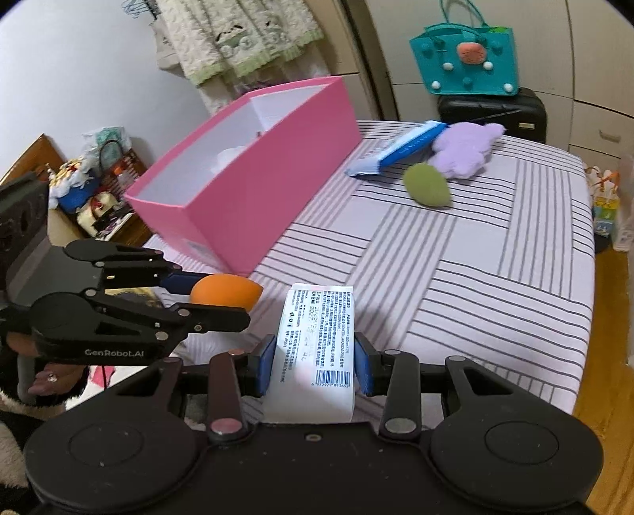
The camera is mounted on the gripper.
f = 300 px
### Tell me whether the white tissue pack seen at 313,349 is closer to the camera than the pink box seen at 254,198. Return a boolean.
true

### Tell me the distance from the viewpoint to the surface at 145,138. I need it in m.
I'd estimate 1.160 meters.

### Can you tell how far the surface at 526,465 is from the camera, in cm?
Close to 3.9 centimeters.

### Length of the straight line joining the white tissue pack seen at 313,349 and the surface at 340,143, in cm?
Around 30.9 centimeters.

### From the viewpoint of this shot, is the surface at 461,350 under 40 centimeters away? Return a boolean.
true

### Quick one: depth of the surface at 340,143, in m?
0.363 meters, roughly.

